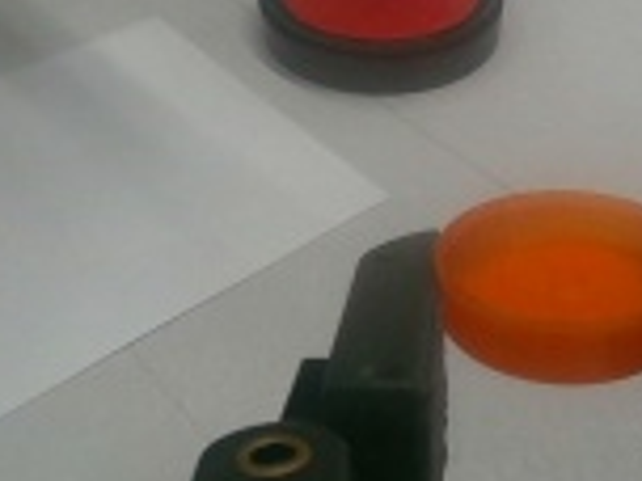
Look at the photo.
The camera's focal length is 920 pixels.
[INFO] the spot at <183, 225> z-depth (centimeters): 22
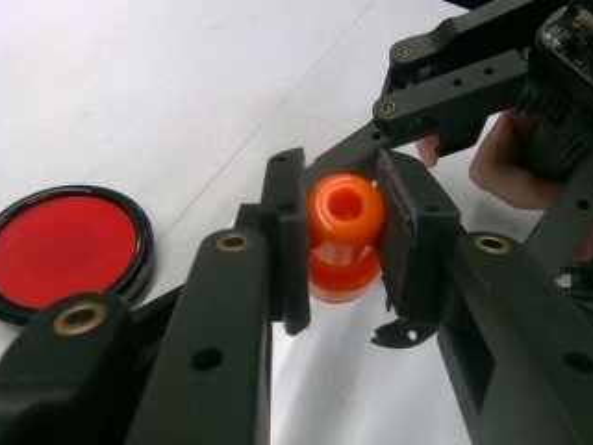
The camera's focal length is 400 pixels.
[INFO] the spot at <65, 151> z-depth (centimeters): 22
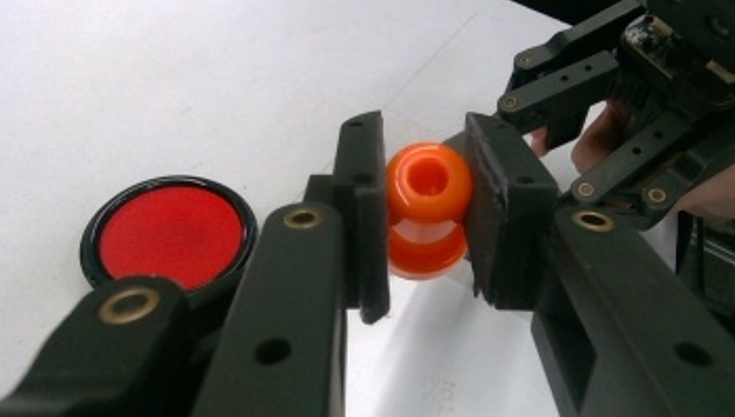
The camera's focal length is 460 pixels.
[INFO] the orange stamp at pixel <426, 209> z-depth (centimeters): 10
